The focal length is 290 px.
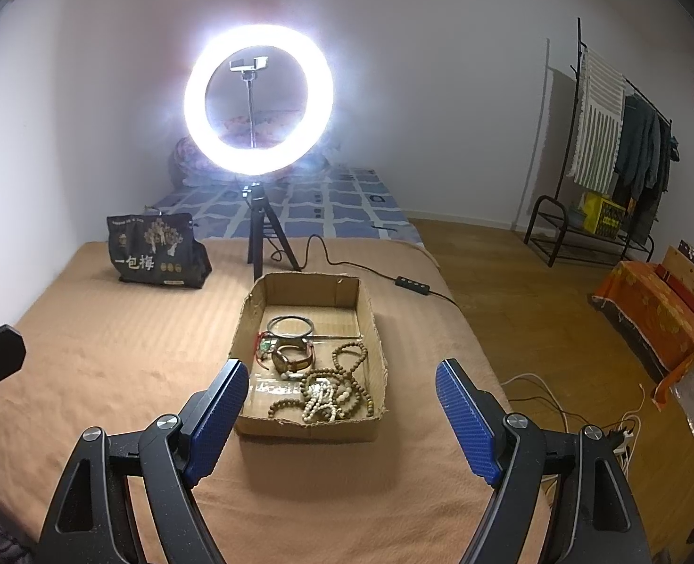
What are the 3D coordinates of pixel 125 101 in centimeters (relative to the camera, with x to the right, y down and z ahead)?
(-77.6, -64.3, 64.4)

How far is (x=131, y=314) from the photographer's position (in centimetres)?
43.0

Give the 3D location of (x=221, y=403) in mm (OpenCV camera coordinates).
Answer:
(-43, 41, 86)

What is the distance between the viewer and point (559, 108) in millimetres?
1398

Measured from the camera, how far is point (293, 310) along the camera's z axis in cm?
48.0

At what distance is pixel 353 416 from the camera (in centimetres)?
32.0

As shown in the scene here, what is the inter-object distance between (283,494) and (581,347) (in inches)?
49.23

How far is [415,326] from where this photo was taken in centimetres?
48.0

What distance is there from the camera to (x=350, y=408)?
0.323 m

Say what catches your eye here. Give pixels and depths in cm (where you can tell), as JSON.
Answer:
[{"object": "white bead string", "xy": [319, 403]}, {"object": "black snack bag", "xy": [157, 250], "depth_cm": 48.4}, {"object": "wristwatch", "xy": [293, 357], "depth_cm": 39.4}, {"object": "shallow cardboard tray", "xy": [365, 310], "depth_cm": 43.2}, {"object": "dark bangle", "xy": [290, 325]}, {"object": "tripod", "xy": [258, 204], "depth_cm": 48.7}]

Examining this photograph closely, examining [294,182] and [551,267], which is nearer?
[294,182]

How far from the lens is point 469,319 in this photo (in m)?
1.051

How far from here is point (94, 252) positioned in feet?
1.896

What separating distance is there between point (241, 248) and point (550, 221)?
5.888ft

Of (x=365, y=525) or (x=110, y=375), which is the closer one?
(x=365, y=525)

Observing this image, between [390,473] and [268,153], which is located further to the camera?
[268,153]

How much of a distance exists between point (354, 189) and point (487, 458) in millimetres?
1250

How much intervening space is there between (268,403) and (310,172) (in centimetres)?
109.6
